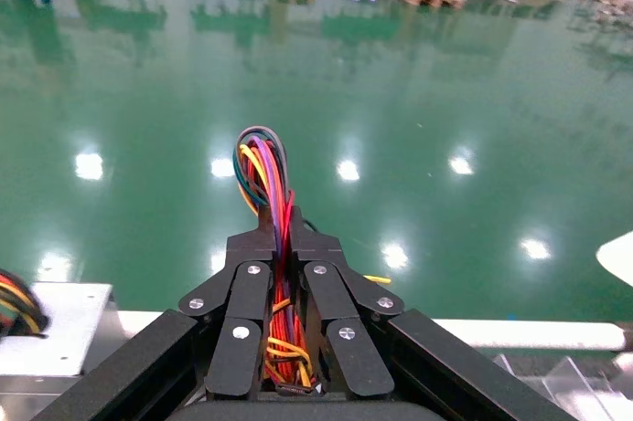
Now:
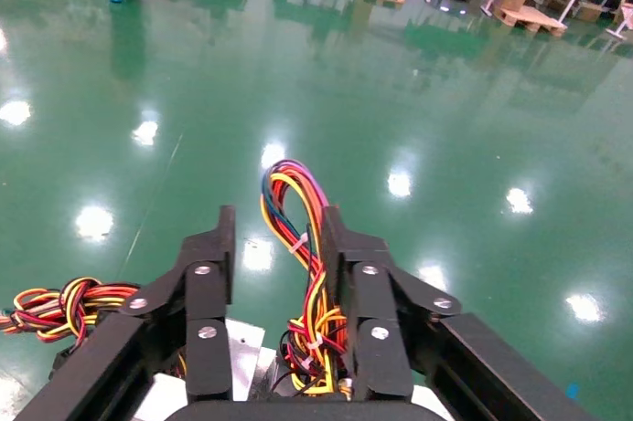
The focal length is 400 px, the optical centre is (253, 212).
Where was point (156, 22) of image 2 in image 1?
[74, 53]
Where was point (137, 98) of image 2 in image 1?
[70, 131]
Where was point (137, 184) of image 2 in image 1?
[77, 214]
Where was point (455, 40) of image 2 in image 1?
[370, 26]
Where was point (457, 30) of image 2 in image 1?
[370, 16]
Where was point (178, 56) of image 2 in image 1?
[101, 82]
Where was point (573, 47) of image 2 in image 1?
[475, 15]
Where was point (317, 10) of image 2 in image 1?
[237, 18]
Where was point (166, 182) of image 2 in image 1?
[107, 206]
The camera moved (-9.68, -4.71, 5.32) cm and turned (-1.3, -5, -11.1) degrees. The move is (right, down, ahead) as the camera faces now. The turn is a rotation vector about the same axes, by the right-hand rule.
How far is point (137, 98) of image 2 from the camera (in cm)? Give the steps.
Match in image 1: (70, 131)
Lens distortion: small
Corrected for the turn = (70, 131) rotated by (1.3, 5, 11.1) degrees = (129, 95)
Disparity in x = 129 - 137 = -8 px, too small to triangulate
Depth ≈ 236.5 cm
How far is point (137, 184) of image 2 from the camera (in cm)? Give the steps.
Match in image 1: (77, 214)
Lens distortion: small
Corrected for the turn = (77, 214) rotated by (1.3, 5, 11.1) degrees = (120, 176)
Disparity in x = 120 - 137 = -17 px
Pixels from centre = 120 - 253 = -133 px
Depth = (focal length × move right - pixels from centre × move ahead) / disparity = (400 × (-9.68) - (-133) × 5.32) / (-17) = (-3872 - (-707.56)) / (-17) = -3164.44 / (-17) = 186.1 cm
